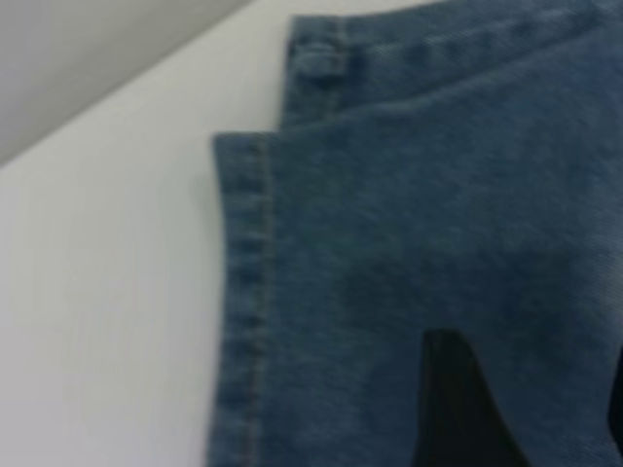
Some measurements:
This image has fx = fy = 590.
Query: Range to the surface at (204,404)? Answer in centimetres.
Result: 21.9 centimetres
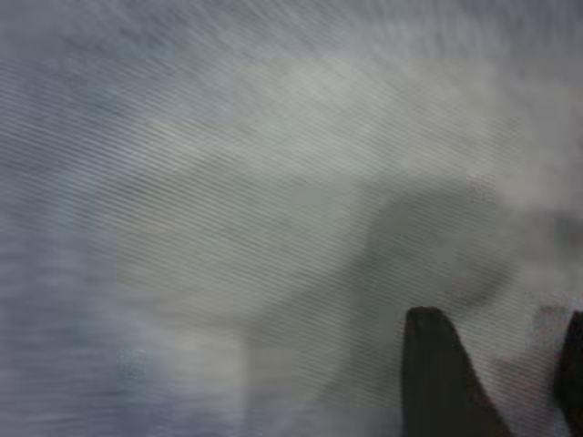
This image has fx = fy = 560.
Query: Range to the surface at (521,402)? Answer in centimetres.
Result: 12.8 centimetres
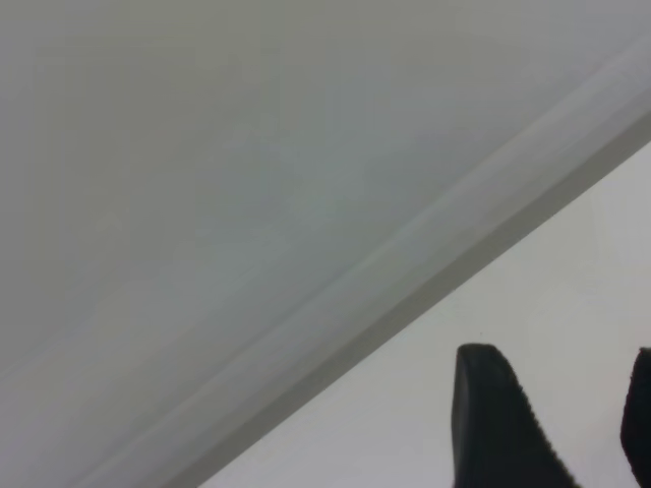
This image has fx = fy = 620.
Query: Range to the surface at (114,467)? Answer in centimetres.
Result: 54.8 centimetres
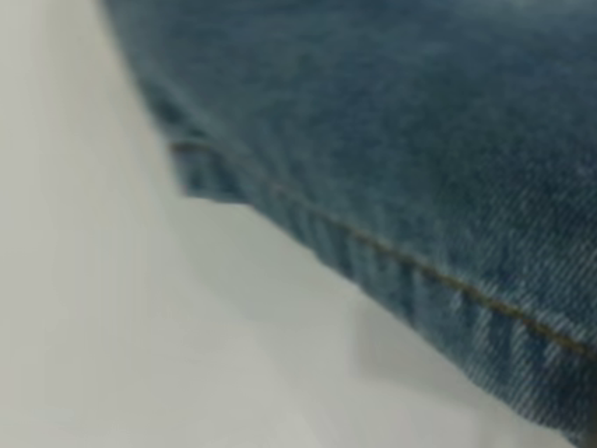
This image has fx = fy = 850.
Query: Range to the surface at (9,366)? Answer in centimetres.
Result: 32.4 centimetres
